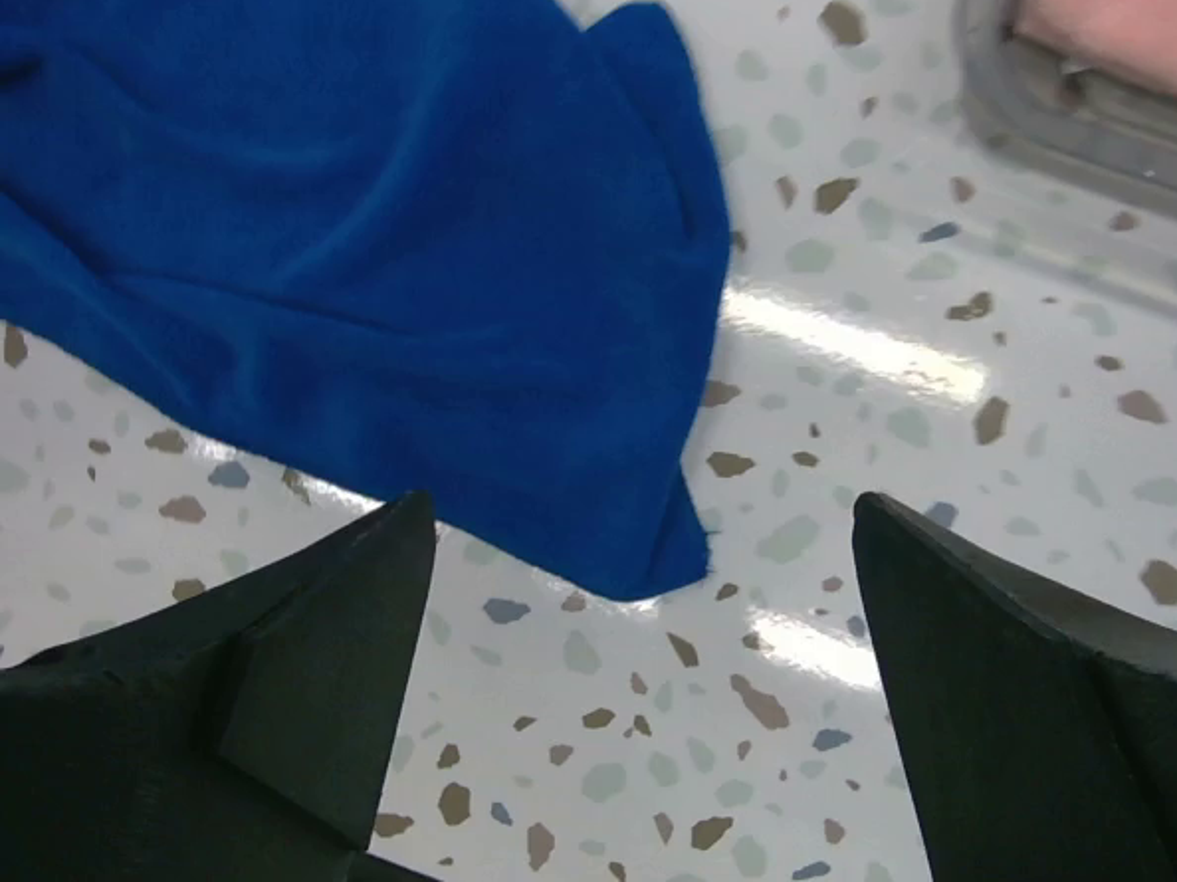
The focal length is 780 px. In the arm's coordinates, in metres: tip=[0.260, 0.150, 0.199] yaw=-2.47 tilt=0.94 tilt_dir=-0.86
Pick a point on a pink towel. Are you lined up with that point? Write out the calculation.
Pink towel: at (1160, 8)
Spot straight below the gripper: (671, 486)
Gap right in the image ~ 0.182 m
Gap up in the image ~ 0.178 m
Image right, in the arm's axes = (cos(yaw), sin(yaw)) = (cos(-2.47), sin(-2.47)) = (-0.783, -0.622)
Image up, in the arm's axes = (-sin(yaw), cos(yaw)) = (0.622, -0.783)
Move = gap right * image right + gap up * image up = 0.182 * (-0.783, -0.622) + 0.178 * (0.622, -0.783) = (-0.032, -0.253) m
Goal = tip + move = (0.260, 0.150) + (-0.032, -0.253) = (0.228, -0.103) m
Distance to move = sqrt((-0.032)**2 + (-0.253)**2) = 0.255 m
Lined up (within 0.02 m)? 0.255 >= 0.02, so no
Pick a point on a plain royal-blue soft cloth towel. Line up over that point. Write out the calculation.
Plain royal-blue soft cloth towel: at (385, 222)
Spot straight below the gripper: (671, 486)
Gap right in the image ~ -0.121 m
Gap up in the image ~ 0.110 m
Image right, in the arm's axes = (cos(yaw), sin(yaw)) = (cos(-2.47), sin(-2.47)) = (-0.783, -0.622)
Image up, in the arm's axes = (-sin(yaw), cos(yaw)) = (0.622, -0.783)
Move = gap right * image right + gap up * image up = -0.121 * (-0.783, -0.622) + 0.110 * (0.622, -0.783) = (0.163, -0.011) m
Goal = tip + move = (0.260, 0.150) + (0.163, -0.011) = (0.423, 0.139) m
Distance to move = sqrt(0.163**2 + (-0.011)**2) = 0.163 m
Lined up already (within 0.02 m)? 0.163 >= 0.02, so no
